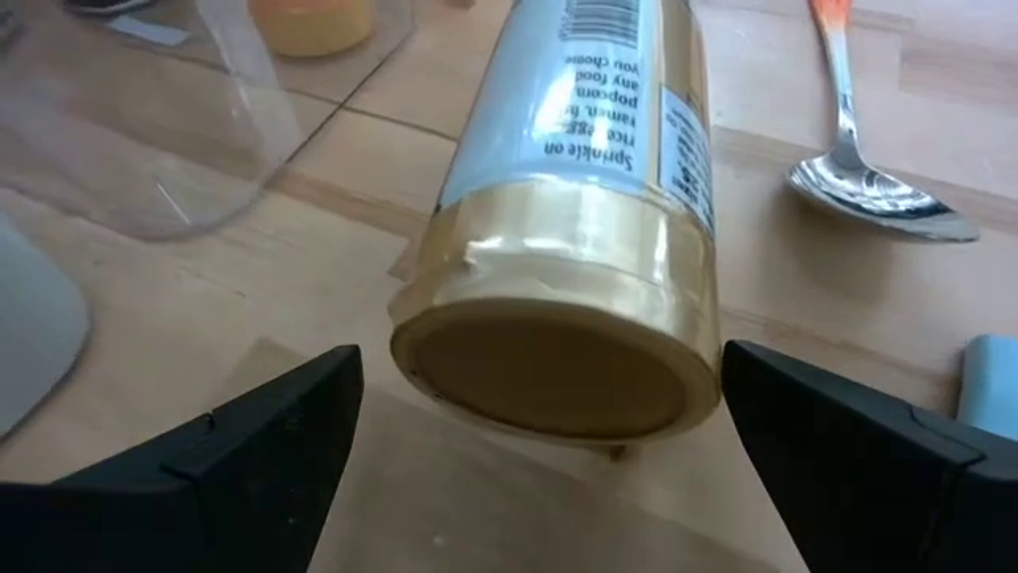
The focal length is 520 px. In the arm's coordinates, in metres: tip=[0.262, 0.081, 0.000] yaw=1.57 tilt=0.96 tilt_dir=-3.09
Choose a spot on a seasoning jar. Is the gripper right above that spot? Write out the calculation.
Seasoning jar: at (573, 207)
Going straight down, the gripper lands at: (556, 375)
Error right in the picture ≈ 0.003 m
Error up in the picture ≈ 0.011 m
Picture right, in the arm's axes = (cos(yaw), sin(yaw)) = (cos(1.57), sin(1.57)) = (0.001, 1.000)
Picture up, in the arm's axes = (-sin(yaw), cos(yaw)) = (-1.000, 0.001)
Move = error right × picture right + error up × picture up = 0.003 × (0.001, 1.000) + 0.011 × (-1.000, 0.001) = (-0.011, 0.003) m
Target = tip + move = (0.262, 0.081) + (-0.011, 0.003) = (0.251, 0.084) m
Length of the move = √((-0.011)² + 0.003²) = 0.011 m
Lined up (within 0.02 m)? 0.011 < 0.02, so yes
